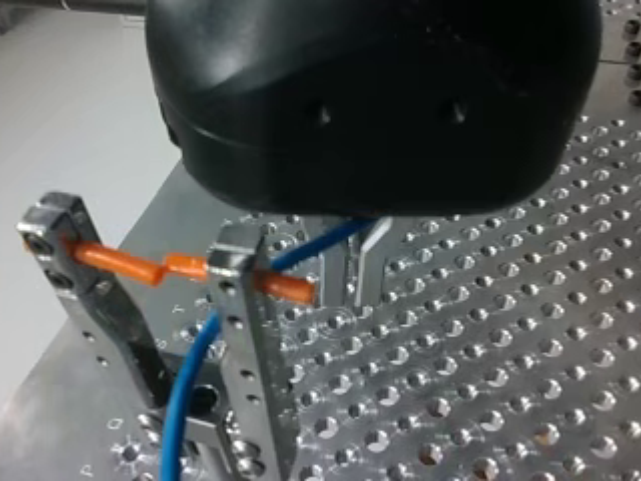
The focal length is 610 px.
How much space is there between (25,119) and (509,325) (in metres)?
1.728

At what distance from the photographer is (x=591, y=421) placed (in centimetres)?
23.6

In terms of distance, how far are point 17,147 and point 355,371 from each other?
5.295 feet

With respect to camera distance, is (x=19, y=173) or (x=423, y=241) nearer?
(x=423, y=241)

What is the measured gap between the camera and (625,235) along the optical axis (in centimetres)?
30.4

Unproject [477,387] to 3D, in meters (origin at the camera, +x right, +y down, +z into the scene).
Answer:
(0.065, 0.061, 0.251)

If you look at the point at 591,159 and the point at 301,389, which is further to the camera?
the point at 591,159

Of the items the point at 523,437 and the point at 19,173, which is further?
the point at 19,173

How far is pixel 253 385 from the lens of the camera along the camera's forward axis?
9.3cm

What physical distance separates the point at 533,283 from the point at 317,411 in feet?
0.396

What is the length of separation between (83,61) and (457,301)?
1.870 meters

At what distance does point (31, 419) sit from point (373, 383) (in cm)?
14.2

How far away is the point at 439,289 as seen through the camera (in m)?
0.291

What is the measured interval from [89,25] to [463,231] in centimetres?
203.3

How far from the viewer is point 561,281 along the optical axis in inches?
11.47

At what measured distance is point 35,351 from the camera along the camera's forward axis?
3.915ft

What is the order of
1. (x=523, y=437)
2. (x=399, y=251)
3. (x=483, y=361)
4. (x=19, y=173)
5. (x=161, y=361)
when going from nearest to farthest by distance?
(x=161, y=361)
(x=523, y=437)
(x=483, y=361)
(x=399, y=251)
(x=19, y=173)

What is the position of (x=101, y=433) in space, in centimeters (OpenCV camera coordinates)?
(-8.8, 7.7, 24.0)

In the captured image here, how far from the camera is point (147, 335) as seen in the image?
107 millimetres

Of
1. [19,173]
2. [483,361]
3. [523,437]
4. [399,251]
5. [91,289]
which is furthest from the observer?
[19,173]

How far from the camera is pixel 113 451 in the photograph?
0.235 meters

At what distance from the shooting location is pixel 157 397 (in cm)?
11.2

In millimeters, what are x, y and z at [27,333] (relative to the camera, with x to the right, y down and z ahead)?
(-596, 189, 1221)
